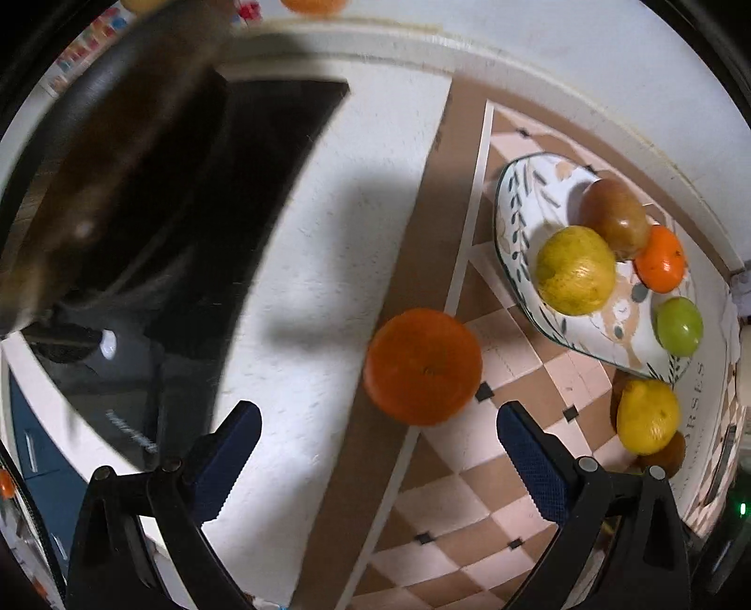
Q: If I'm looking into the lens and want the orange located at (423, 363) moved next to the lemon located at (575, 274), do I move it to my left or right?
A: left
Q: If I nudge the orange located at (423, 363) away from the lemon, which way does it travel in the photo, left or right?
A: left
